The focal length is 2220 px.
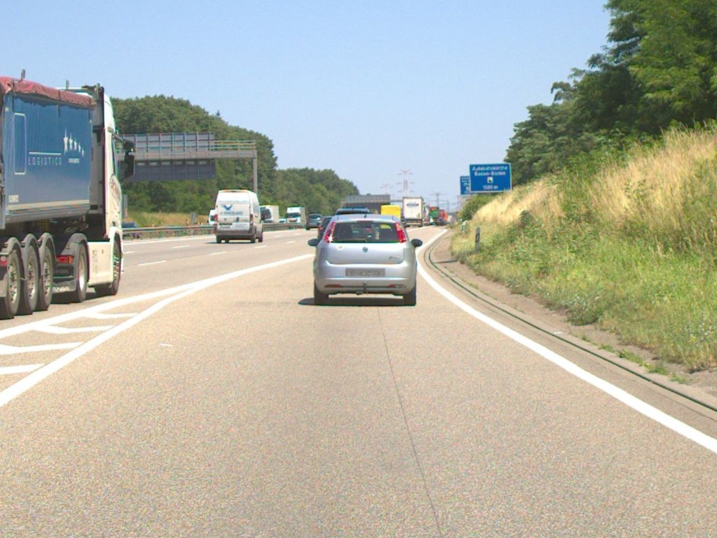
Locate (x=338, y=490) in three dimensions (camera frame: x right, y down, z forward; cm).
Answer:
(-10, 115, 1159)

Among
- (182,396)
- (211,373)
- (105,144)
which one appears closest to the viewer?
(182,396)

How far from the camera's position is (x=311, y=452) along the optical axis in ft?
43.4

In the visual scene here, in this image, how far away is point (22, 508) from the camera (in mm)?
10932

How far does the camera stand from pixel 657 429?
14742 mm

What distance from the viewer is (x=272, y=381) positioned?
1828 centimetres

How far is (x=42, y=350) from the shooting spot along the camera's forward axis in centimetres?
2116

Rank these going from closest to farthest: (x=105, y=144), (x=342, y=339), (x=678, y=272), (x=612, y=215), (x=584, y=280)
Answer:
(x=342, y=339)
(x=678, y=272)
(x=584, y=280)
(x=105, y=144)
(x=612, y=215)

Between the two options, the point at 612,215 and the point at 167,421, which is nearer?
the point at 167,421

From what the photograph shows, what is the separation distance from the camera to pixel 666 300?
88.1ft

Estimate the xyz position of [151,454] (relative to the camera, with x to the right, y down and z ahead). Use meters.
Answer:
(-1.22, 1.09, 13.11)

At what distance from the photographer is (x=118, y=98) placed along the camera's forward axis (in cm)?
3903

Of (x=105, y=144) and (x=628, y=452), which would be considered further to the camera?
(x=105, y=144)

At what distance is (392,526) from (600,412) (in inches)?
227

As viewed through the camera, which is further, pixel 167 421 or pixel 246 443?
pixel 167 421

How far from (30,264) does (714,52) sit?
27305 mm

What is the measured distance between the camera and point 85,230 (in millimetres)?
35286

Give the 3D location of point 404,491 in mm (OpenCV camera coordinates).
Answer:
(242, 1166, 11729)

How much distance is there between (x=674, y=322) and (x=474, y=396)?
8.18m

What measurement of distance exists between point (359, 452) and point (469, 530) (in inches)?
125

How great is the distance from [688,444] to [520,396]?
11.1ft

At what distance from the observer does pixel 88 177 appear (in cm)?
3534

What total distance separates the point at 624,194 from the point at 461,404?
28.9m
